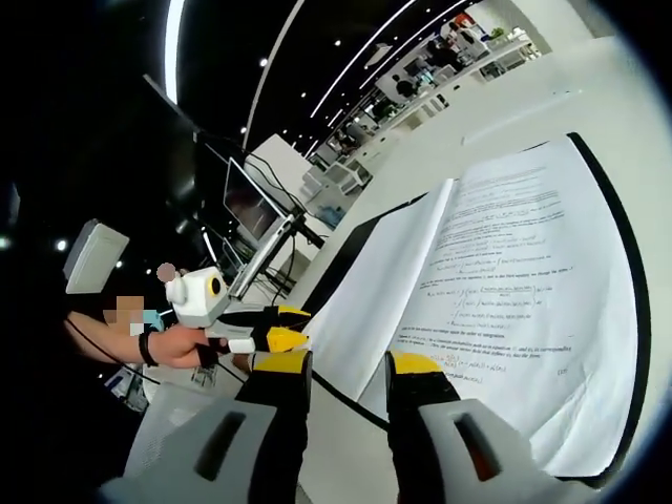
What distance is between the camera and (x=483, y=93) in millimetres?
484

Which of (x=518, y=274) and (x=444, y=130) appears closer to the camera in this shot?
(x=518, y=274)

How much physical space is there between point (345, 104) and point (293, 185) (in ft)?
9.29

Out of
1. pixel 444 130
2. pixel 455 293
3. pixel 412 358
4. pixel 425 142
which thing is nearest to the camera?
pixel 412 358

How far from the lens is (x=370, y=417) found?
0.14 m

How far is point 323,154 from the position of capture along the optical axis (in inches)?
195.52

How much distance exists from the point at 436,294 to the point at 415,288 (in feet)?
0.10

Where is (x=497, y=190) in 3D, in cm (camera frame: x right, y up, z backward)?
(15.7, 6.9, -18.2)

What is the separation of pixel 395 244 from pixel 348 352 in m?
0.16

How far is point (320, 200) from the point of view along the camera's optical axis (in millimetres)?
4076

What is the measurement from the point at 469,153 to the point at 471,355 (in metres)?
0.34

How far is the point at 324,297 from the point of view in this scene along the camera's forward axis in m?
0.38

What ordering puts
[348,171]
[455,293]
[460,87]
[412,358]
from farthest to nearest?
[348,171] > [460,87] > [455,293] > [412,358]

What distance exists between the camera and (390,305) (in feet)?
0.71

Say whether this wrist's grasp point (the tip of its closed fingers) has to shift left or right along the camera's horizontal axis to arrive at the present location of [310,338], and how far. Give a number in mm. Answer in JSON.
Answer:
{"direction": "left", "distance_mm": 55}

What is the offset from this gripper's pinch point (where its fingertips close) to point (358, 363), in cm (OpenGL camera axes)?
(0.9, -3.7, -6.4)

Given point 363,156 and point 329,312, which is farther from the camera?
point 363,156

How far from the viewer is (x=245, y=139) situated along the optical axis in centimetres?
365.4

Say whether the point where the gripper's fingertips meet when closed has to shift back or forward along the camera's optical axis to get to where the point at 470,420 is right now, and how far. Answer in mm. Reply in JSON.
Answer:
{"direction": "back", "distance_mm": 76}

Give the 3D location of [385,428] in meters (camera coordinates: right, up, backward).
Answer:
(0.029, -0.122, -0.121)

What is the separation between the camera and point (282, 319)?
0.29m

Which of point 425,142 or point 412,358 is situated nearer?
point 412,358

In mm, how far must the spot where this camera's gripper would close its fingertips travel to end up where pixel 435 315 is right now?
75

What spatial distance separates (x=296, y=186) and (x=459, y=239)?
14.721 feet

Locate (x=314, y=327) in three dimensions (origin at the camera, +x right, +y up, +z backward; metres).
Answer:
(-0.047, -0.106, -0.325)

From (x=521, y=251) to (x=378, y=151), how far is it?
2.77 metres

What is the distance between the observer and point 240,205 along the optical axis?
68.8cm
